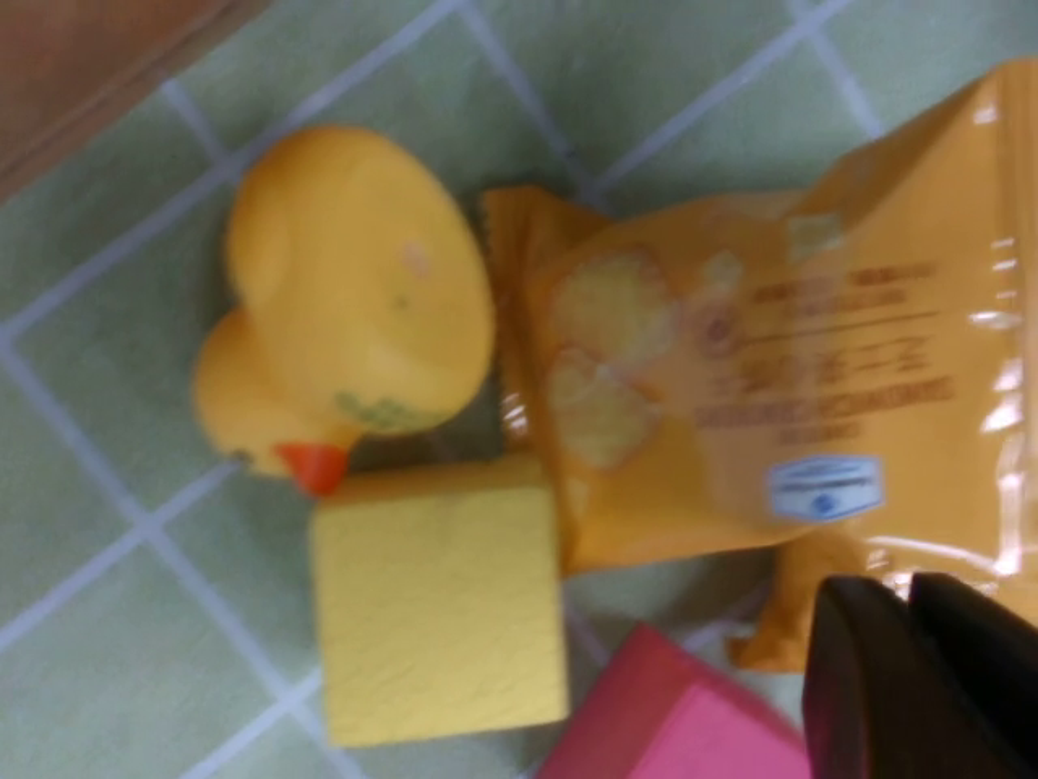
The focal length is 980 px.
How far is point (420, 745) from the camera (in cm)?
19.1
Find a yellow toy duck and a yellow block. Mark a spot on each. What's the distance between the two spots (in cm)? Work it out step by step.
Yellow toy duck: pixel (349, 309), depth ≈ 14.2 cm
Yellow block: pixel (438, 609), depth ≈ 15.1 cm
Offset in the image plane ≈ 4.7 cm
Depth offset = 15.1 − 14.2 = 0.9 cm
Total distance = √(offset in the image plane² + depth offset²) = √(4.7² + 0.9²) = 4.8 cm
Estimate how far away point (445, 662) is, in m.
0.150
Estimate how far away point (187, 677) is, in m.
0.185
